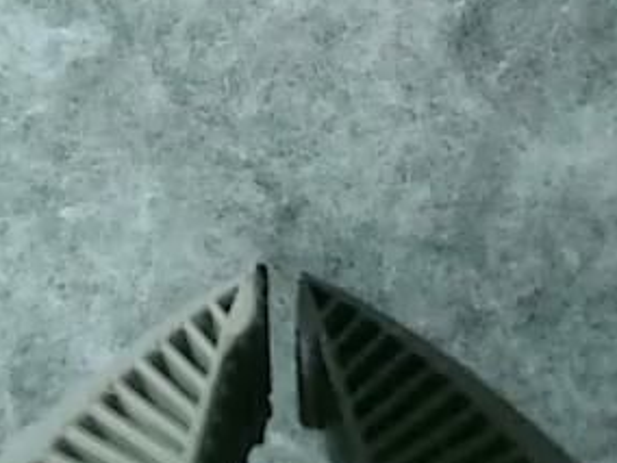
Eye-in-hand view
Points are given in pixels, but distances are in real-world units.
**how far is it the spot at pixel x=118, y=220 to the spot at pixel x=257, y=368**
around 0.037 m

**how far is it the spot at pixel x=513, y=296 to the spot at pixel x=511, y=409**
around 0.038 m

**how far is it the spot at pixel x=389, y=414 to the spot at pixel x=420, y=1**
around 0.070 m

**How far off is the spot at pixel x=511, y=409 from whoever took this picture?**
around 0.104 m

